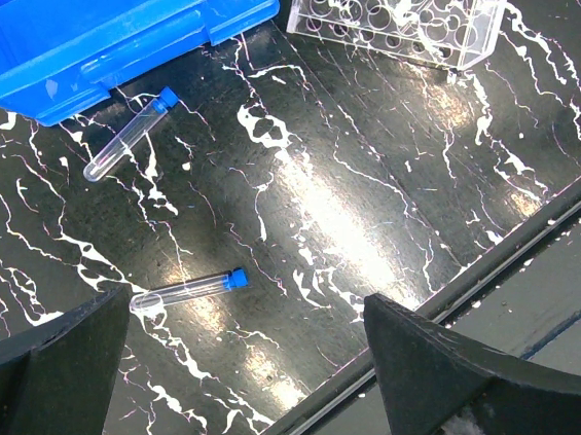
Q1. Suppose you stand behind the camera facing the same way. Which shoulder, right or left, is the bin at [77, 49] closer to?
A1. Left

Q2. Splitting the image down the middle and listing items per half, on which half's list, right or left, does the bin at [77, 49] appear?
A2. Left

